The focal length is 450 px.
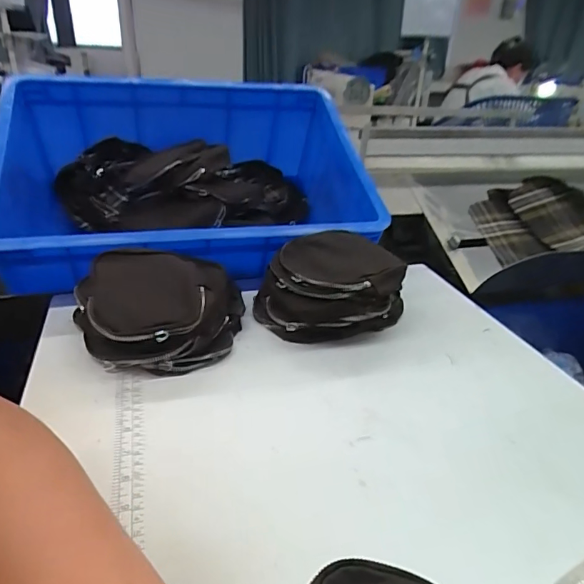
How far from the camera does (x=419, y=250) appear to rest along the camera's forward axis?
937 millimetres

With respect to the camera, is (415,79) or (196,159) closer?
(196,159)

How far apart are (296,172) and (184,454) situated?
703 mm

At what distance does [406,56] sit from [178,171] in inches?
76.05

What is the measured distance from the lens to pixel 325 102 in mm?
812

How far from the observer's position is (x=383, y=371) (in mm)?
454

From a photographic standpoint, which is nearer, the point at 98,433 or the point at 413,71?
the point at 98,433

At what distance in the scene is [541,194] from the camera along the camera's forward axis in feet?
3.34

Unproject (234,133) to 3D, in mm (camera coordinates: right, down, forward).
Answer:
(-105, -290, 827)

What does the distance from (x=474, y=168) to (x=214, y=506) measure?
1.09m

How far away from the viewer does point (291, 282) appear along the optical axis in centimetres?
50.6

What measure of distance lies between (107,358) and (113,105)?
47.8 cm

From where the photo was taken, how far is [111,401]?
1.322 feet

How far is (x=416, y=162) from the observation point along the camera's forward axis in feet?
3.70

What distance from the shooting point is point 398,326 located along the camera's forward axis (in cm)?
54.0

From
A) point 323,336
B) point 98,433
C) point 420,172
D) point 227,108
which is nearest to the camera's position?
point 98,433

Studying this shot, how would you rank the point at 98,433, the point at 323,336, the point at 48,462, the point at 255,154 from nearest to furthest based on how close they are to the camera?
the point at 48,462 < the point at 98,433 < the point at 323,336 < the point at 255,154

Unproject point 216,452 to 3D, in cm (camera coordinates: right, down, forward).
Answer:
(-6.4, 13.6, 38.2)

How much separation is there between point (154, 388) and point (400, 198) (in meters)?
0.74

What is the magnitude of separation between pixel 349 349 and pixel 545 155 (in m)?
1.06

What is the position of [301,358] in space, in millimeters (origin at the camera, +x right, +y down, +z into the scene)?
(10, 69, 471)

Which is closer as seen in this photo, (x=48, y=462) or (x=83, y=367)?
(x=48, y=462)

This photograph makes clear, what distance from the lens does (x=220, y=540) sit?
0.35 metres
